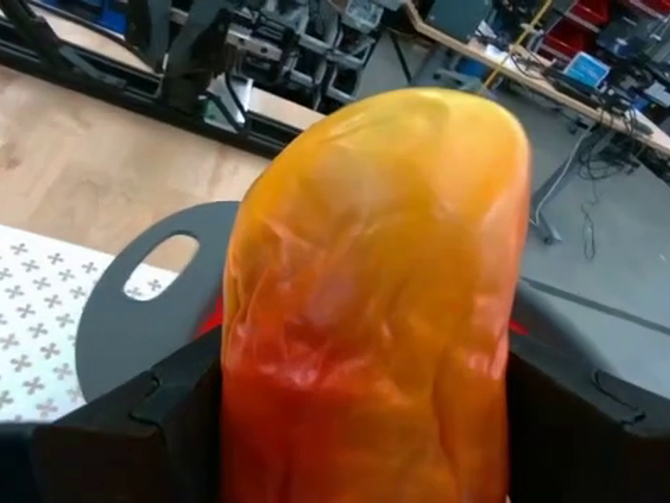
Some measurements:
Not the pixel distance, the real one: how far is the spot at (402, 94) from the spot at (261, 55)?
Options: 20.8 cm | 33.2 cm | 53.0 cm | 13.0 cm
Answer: 33.2 cm
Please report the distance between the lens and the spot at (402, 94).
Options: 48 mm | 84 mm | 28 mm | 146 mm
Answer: 84 mm
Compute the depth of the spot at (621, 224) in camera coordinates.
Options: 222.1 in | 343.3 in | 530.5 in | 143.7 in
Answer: 143.7 in
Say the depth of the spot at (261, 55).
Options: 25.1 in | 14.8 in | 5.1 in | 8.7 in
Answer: 14.8 in
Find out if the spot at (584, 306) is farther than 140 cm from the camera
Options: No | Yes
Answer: Yes
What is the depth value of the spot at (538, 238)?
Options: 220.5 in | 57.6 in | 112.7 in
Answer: 112.7 in
